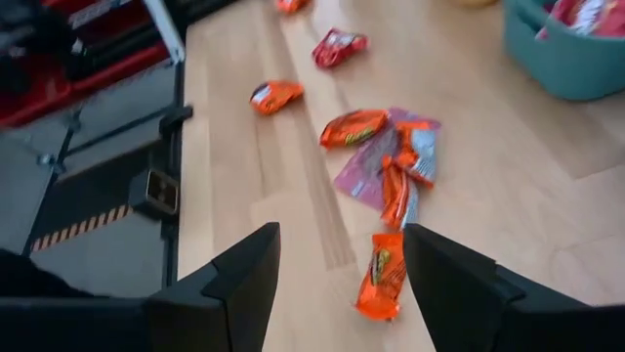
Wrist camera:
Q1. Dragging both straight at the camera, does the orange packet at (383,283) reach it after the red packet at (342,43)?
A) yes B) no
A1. B

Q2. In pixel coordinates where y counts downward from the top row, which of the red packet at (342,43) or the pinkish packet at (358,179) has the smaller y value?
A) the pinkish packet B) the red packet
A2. B

